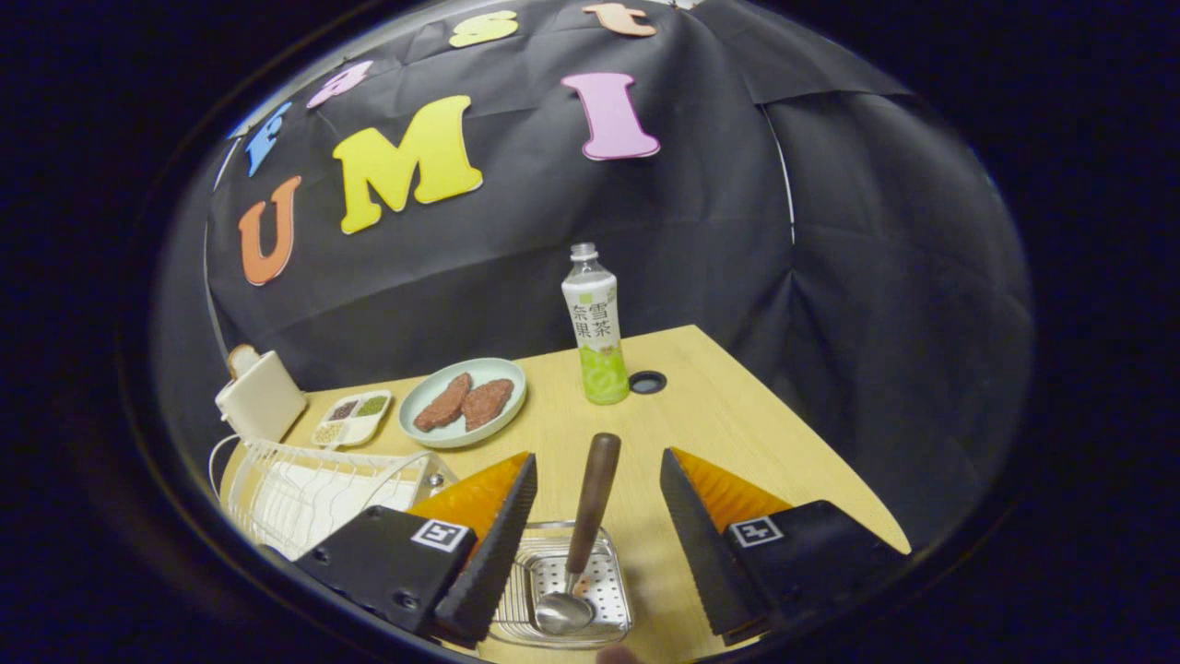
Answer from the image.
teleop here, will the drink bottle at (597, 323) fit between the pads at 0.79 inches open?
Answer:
no
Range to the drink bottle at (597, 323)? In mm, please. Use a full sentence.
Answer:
From the lens, the drink bottle at (597, 323) is about 315 millimeters away.
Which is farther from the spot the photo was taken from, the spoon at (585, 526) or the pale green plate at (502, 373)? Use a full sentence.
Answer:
Given the spoon at (585, 526) and the pale green plate at (502, 373), the farther one from the lens is the pale green plate.
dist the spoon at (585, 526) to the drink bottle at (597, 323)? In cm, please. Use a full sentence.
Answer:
The vector from the spoon at (585, 526) to the drink bottle at (597, 323) has a length of 23.7 centimeters.
